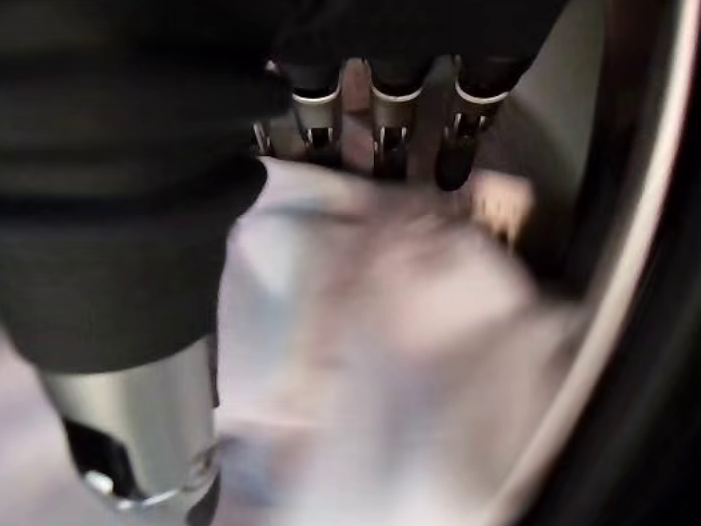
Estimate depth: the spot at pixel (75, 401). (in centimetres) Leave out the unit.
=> 6.3
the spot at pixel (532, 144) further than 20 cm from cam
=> no
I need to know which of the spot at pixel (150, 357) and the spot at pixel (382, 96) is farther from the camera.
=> spot at pixel (382, 96)
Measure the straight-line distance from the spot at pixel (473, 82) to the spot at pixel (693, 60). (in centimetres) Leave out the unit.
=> 4.6
